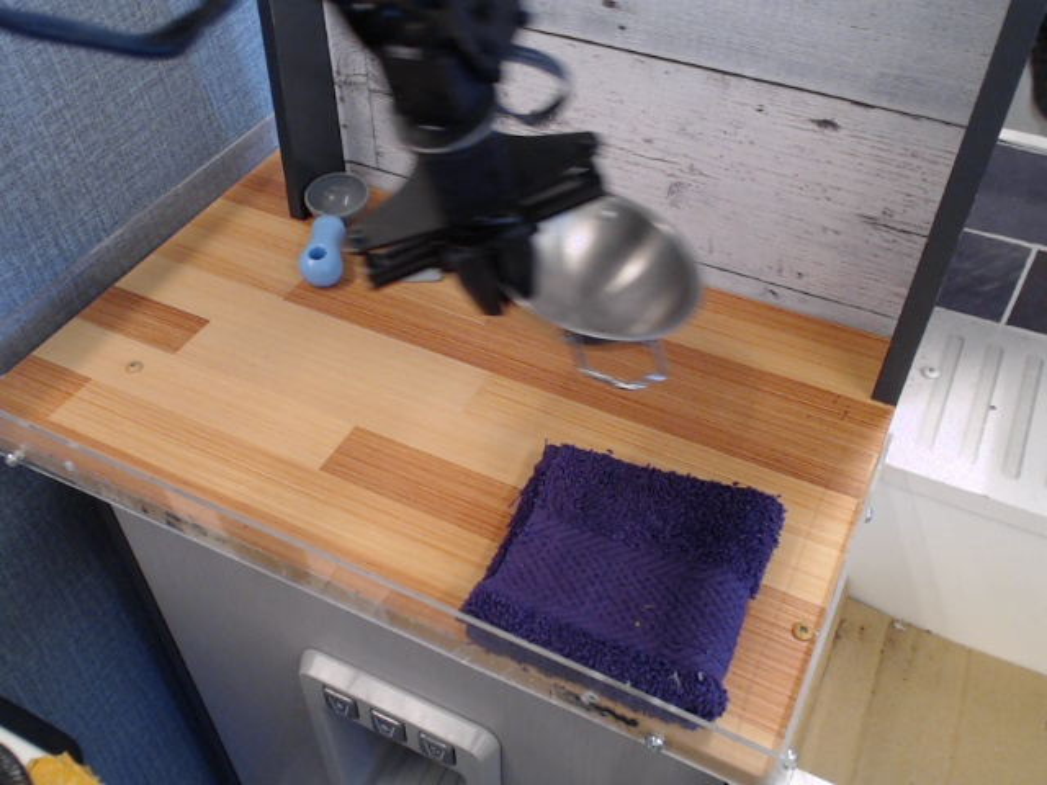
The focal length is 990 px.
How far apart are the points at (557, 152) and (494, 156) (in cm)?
3.4
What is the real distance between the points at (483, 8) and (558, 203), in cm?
10.1
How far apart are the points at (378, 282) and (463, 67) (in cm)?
10.6
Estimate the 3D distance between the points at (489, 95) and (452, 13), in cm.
3.4
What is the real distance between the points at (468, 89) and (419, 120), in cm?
2.2
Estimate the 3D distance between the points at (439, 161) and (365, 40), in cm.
4.7
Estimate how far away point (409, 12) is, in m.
0.312
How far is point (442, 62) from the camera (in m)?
0.309
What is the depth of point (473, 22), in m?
0.297
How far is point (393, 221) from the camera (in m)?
0.375
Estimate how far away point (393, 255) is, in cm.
39.0
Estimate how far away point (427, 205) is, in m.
0.376
